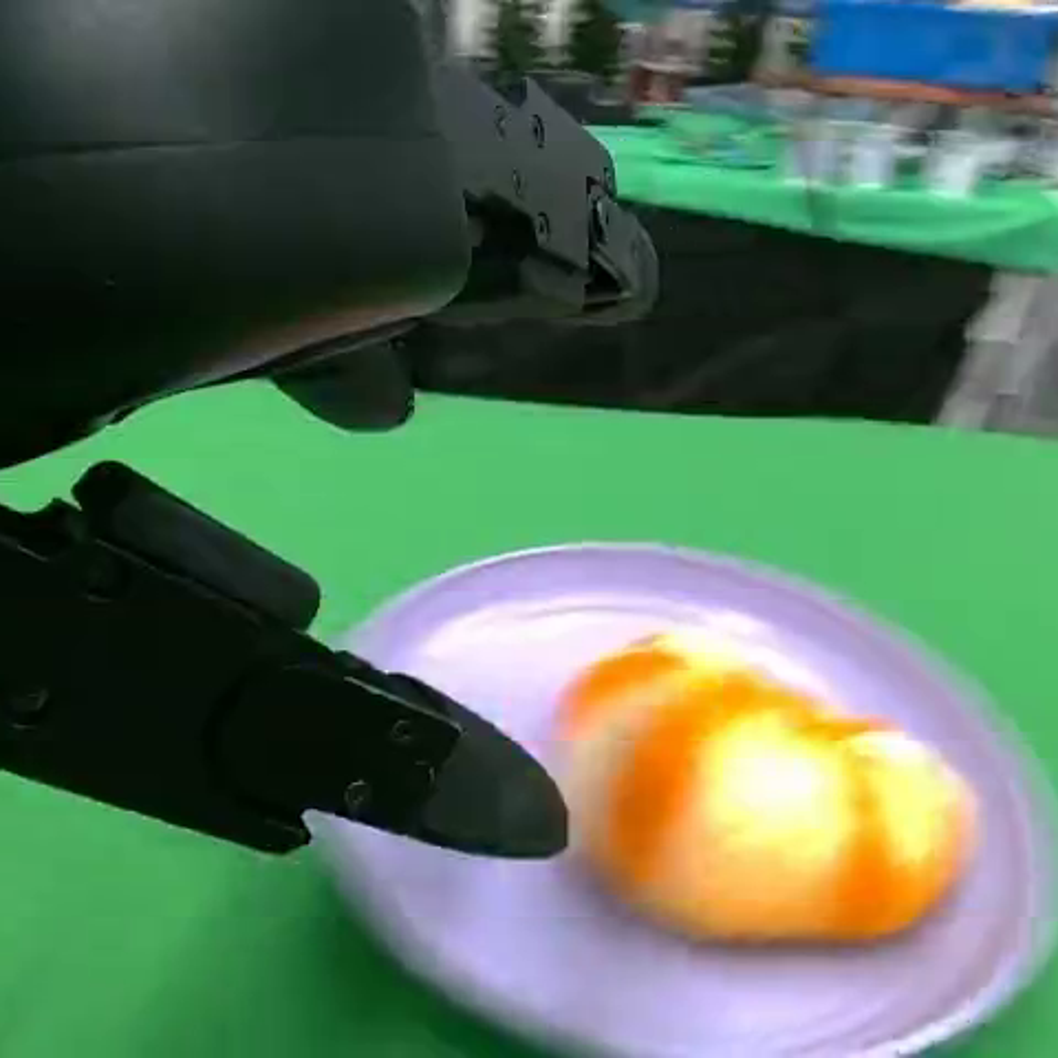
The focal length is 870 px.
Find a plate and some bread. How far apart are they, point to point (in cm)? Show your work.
Plate: at (523, 942), depth ~ 20.3 cm
Bread: at (748, 814), depth ~ 19.7 cm
Offset in the image plane ~ 6.0 cm
Depth offset = 20.3 - 19.7 = 0.6 cm
Total distance = sqrt(offset in the image plane**2 + depth offset**2) = sqrt(6.0**2 + 0.6**2) = 6.0 cm
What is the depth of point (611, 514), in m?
0.401
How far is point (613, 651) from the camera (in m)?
0.302
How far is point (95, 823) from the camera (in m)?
0.226
